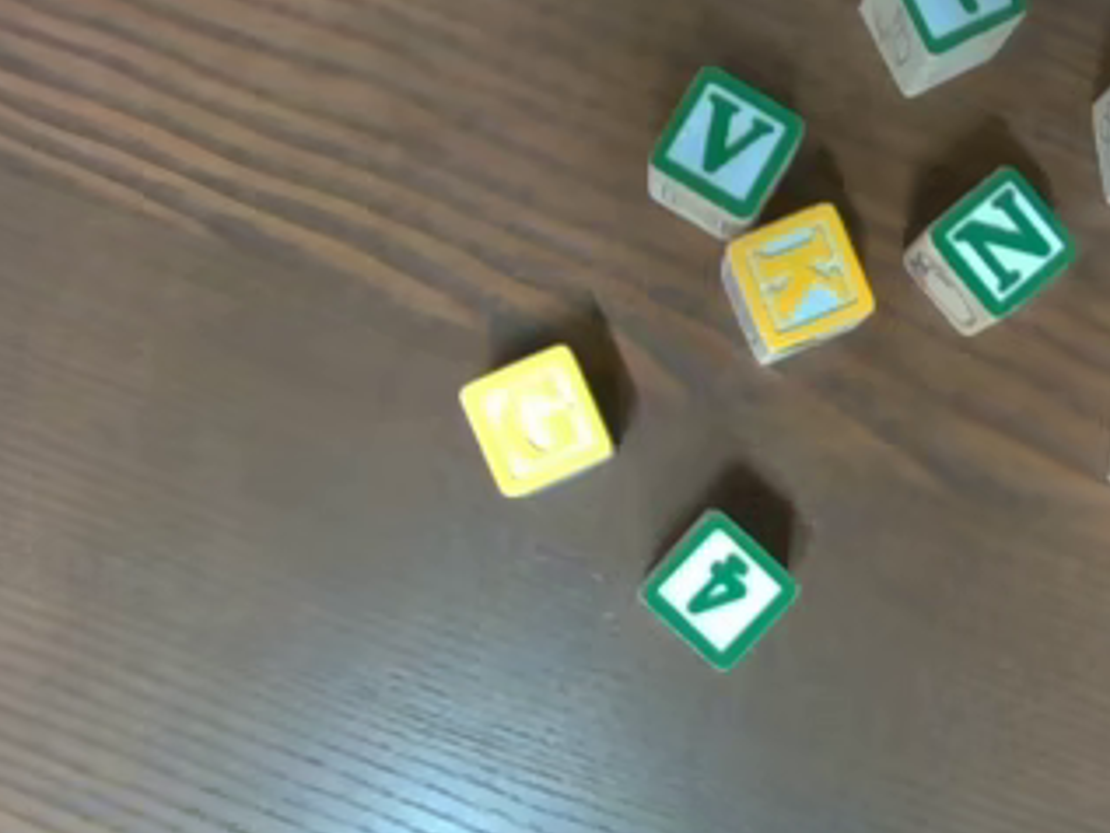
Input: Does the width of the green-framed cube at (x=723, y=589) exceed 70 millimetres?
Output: No.
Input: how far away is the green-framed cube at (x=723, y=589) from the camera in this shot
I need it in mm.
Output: 288
